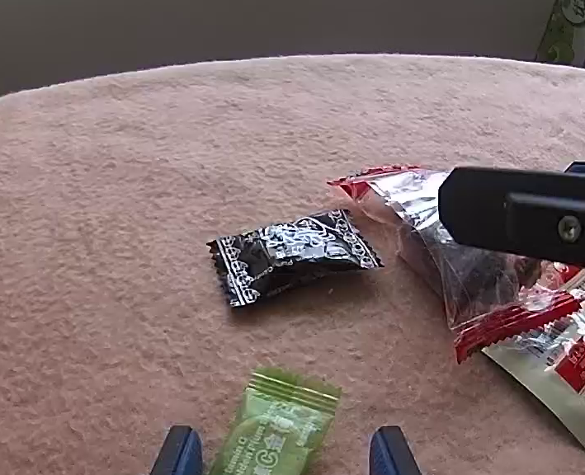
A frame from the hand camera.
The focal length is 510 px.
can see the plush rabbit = no
the point at (x=464, y=35)-the point at (x=69, y=408) closer to camera = the point at (x=69, y=408)
camera-to-black packet distance = 6.0in
the point at (x=523, y=54) camera range = 34.1in
pixel of the pink cloth = (x=337, y=133)
